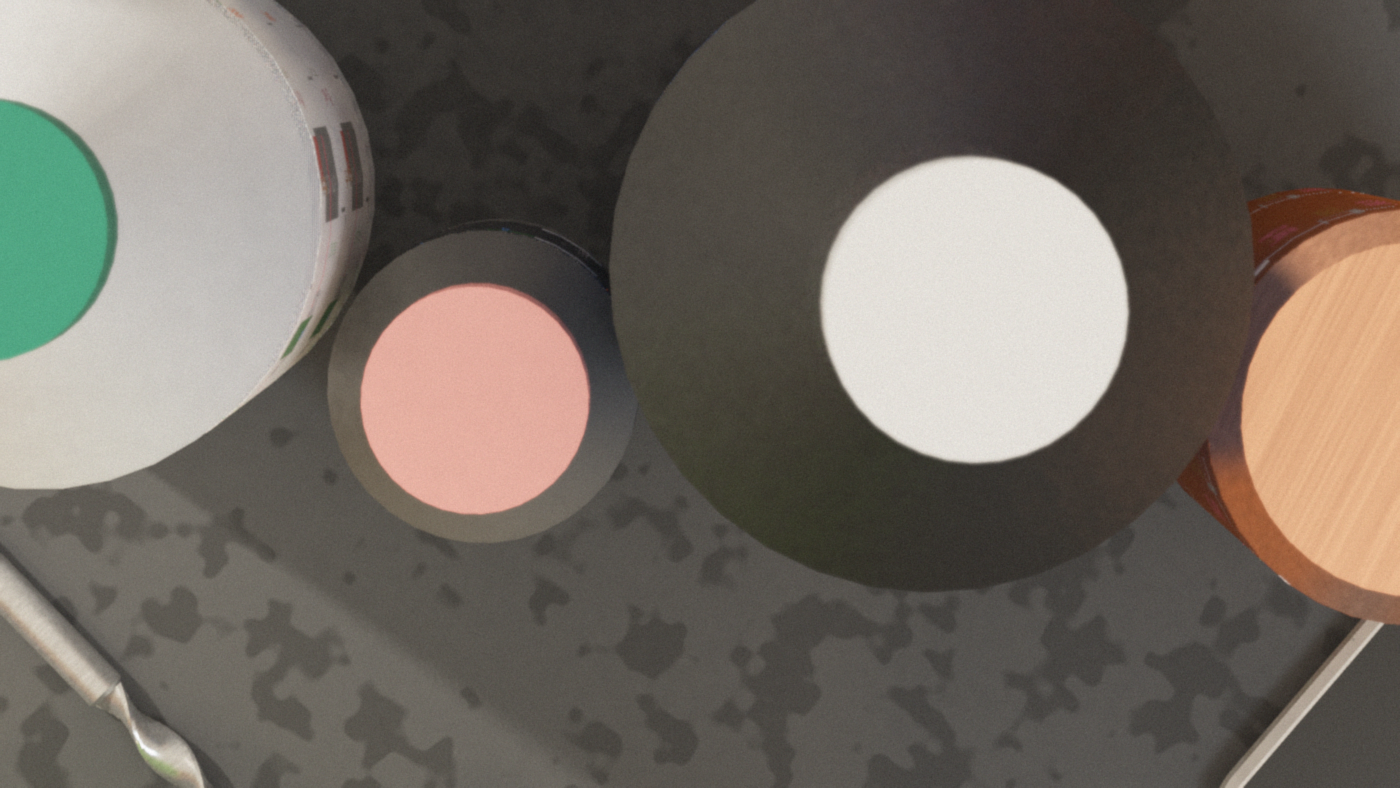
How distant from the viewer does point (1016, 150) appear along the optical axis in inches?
26.44

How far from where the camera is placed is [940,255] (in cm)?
60.7

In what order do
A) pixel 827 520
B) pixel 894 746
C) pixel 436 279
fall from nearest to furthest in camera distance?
pixel 827 520 → pixel 436 279 → pixel 894 746

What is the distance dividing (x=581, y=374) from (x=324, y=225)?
0.044 meters

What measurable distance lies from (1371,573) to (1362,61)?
0.149m

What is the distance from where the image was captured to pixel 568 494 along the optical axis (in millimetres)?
833

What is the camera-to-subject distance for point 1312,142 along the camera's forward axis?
907mm

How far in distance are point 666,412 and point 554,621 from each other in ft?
0.648

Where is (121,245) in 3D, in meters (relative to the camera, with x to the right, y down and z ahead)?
(-0.068, -0.017, 0.717)

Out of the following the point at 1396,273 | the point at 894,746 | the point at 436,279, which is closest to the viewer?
the point at 1396,273

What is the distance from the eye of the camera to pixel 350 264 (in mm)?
867

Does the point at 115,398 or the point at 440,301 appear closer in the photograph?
the point at 115,398

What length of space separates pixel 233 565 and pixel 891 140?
0.852 feet

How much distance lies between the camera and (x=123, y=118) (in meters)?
0.725

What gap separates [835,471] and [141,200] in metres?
0.092

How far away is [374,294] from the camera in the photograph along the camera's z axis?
2.735ft

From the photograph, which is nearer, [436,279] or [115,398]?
[115,398]

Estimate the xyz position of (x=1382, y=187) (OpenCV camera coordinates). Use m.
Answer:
(0.101, -0.031, 0.907)

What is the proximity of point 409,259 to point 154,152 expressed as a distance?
112 millimetres

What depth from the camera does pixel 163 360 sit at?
73.8 centimetres

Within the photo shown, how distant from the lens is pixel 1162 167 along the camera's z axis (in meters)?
0.699

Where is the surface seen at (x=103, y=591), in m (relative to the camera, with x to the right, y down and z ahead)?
(-0.089, 0.029, 0.911)
